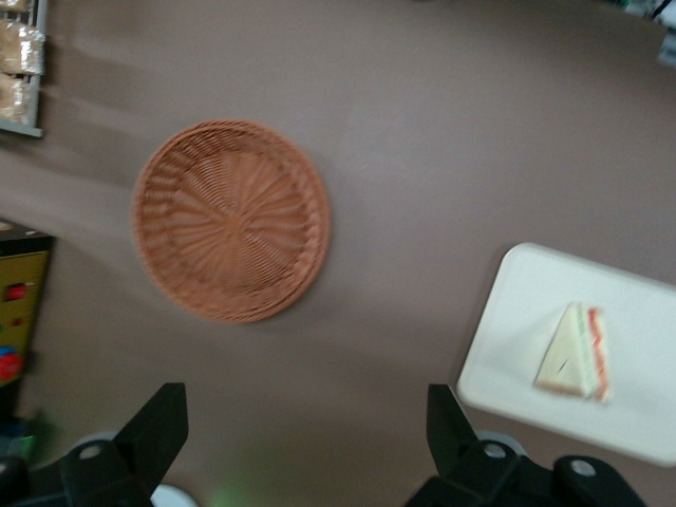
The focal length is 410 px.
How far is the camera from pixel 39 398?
708mm

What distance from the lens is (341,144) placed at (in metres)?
0.62

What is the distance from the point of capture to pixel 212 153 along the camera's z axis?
616 mm

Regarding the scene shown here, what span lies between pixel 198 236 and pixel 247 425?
326mm

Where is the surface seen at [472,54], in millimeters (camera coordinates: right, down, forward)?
(191, -297, 591)

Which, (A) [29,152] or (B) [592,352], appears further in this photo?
(A) [29,152]

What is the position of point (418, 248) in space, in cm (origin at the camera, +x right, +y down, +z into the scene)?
(12.0, -1.6, 63.1)

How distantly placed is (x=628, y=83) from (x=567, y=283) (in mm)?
297

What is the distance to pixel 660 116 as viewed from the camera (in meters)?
0.58

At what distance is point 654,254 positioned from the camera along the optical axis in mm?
607

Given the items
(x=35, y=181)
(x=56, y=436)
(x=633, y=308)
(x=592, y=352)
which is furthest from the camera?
(x=56, y=436)

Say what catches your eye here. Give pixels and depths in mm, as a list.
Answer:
- basket [232,220]: 633 mm

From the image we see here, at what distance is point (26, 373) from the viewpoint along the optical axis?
27.68 inches

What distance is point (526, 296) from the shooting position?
62.6 cm

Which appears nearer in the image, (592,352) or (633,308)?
(592,352)

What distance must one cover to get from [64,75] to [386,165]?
1.704 ft

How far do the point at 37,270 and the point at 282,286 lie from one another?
39.6 cm

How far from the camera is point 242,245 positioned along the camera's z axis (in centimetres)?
63.7
